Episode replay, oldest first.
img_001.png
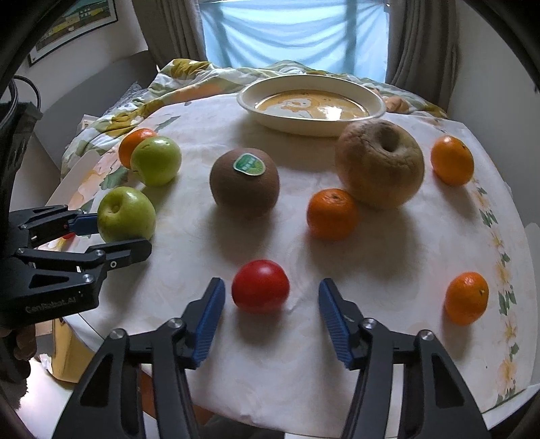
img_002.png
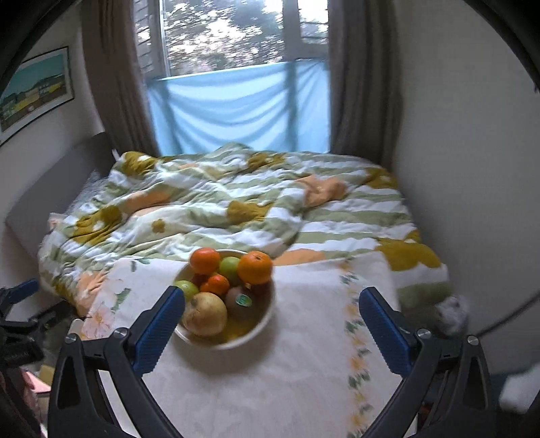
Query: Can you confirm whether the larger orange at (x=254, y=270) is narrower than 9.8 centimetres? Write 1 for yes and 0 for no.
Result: 1
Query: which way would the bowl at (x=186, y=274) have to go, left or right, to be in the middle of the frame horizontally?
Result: Right.
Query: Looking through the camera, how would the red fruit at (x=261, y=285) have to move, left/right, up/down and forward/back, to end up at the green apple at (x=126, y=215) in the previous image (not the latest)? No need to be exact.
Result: Left by 10 centimetres, up by 4 centimetres and forward by 2 centimetres.
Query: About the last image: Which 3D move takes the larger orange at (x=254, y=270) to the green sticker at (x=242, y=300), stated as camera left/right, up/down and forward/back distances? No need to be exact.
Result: Left by 2 centimetres, down by 5 centimetres and back by 1 centimetre.
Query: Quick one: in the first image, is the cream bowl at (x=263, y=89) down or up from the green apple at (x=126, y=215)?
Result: Up.
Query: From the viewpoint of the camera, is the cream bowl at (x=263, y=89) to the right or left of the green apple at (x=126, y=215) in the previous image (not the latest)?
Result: Right.
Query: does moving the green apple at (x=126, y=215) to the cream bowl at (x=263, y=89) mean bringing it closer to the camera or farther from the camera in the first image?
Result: Farther.
